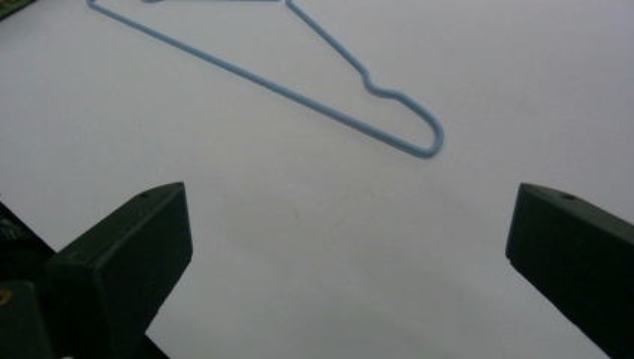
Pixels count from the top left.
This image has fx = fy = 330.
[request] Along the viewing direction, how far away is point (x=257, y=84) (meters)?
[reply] 0.262 meters
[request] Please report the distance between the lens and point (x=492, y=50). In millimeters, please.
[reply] 257 millimeters
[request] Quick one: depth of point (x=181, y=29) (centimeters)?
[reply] 31.1 centimeters
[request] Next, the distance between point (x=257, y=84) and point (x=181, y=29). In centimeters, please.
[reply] 11.8 centimeters
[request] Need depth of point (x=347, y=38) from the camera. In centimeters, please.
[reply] 28.1 centimeters
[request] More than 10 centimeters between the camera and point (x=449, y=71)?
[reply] yes
